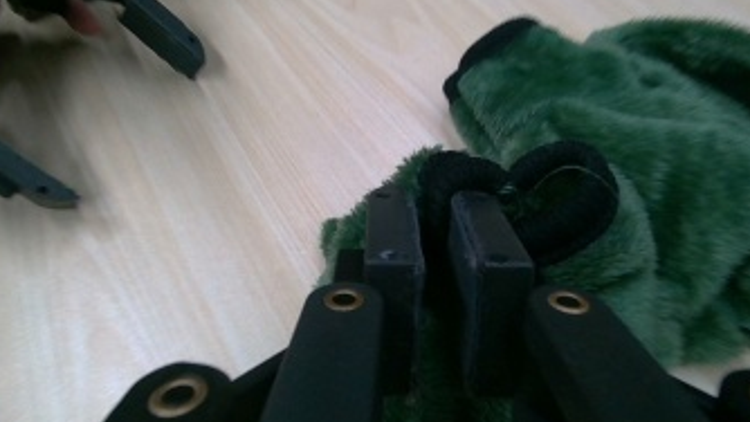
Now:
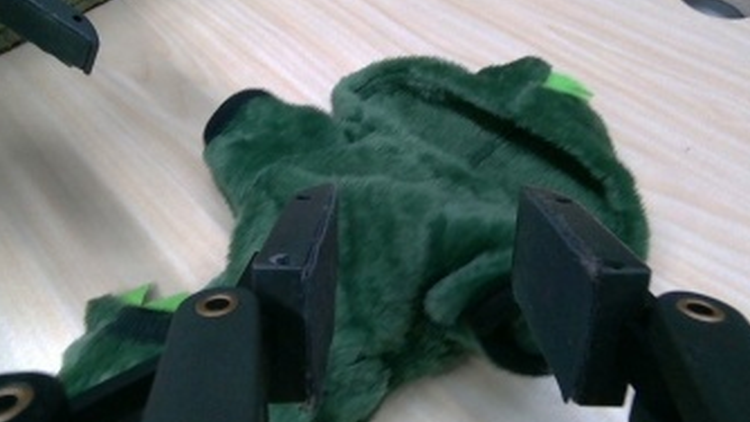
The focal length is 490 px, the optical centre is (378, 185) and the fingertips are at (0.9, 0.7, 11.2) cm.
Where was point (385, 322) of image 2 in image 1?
[710, 282]
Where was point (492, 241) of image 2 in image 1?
out of view
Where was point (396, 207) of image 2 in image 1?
out of view
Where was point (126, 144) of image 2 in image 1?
[333, 68]
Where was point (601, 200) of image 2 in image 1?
out of view
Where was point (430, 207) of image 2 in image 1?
out of view
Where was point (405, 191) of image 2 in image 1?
out of view
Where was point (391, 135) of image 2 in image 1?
[684, 94]
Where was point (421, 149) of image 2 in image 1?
[719, 114]
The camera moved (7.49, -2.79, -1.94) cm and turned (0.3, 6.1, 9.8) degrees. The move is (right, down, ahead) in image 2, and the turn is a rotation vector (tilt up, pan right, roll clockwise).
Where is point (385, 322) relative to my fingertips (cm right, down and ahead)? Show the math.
Match in image 1: (710, 282)
Lens distortion: small
With the camera's turn undone = (710, 282) rotated by (-0.3, -6.1, -9.8) degrees = (650, 228)
Disparity in x = 650 - 385 = 265 px
Pixels from centre = 650 - 378 = 272 px
Depth = (focal length * move right - pixels from centre * move ahead) / disparity = (490 * 7.49 - 272 * (-1.94)) / 265 = (3670.1 - (-527.68)) / 265 = 4197.78 / 265 = 15.8 cm
Right of the camera = (x - centre x) * depth / focal length = (385 - 378) * 15.8 / 490 = 0.2 cm
Down from the camera = (y - centre y) * depth / focal length = (322 - 185) * 15.8 / 490 = 4.4 cm
From the fingertips = (right, down, depth) - fingertips = (0.2, 4.4, 15.8) - (0.9, 0.7, 11.2) = (-0.7, 3.7, 4.6) cm
Would the fingertips close on that exact spot? no
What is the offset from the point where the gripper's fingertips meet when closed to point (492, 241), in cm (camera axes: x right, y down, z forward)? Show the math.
Match in image 1: out of view, so can't triangulate
Estimated depth ≈ 14.9 cm
Right of the camera = (x - centre x) * depth / focal length = (492 - 378) * 14.9 / 490 = 3.5 cm
Down from the camera = (y - centre y) * depth / focal length = (241 - 185) * 14.9 / 490 = 1.7 cm
From the fingertips = (right, down, depth) - fingertips = (3.5, 1.7, 14.9) - (0.9, 0.7, 11.2) = (2.6, 1.0, 3.7) cm
Would the fingertips close on that exact spot? no
